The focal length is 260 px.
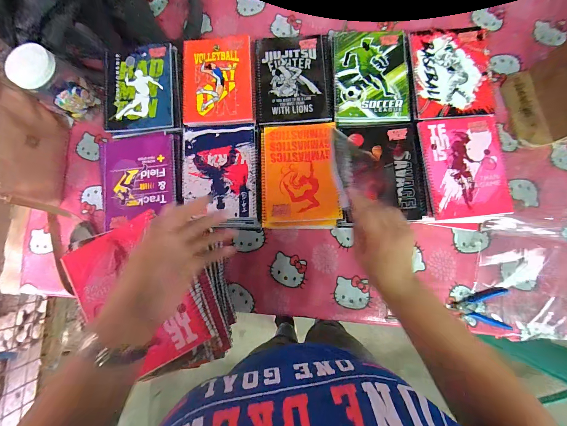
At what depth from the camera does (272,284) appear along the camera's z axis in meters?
0.61

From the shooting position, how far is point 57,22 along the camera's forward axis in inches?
24.17

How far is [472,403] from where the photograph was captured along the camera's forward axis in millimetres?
312

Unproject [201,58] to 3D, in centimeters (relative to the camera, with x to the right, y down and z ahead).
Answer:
(-18.0, -34.0, 57.8)

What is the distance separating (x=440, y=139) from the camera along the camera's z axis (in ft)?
1.70

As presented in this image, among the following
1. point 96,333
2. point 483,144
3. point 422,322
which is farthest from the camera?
point 483,144

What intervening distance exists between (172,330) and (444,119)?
0.61m

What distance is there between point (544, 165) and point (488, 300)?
0.35 metres

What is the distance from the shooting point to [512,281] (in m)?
0.57

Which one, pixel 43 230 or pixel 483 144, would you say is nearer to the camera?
pixel 483 144

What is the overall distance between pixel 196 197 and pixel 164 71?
30.1cm

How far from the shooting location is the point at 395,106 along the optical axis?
0.54 metres

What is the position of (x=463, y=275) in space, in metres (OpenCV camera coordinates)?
(0.404, 0.140, 0.589)

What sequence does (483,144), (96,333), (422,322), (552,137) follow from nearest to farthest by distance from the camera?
(96,333) < (422,322) < (483,144) < (552,137)

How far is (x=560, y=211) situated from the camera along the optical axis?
0.59 meters

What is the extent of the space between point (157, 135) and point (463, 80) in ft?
2.12

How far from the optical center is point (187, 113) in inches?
22.22

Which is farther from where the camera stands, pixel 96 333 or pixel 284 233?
pixel 284 233

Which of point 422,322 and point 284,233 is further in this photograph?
point 284,233

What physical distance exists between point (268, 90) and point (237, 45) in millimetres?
131

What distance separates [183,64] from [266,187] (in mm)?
335

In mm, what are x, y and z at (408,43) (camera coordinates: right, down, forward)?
(265, -359, 555)

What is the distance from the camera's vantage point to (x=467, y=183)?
507mm
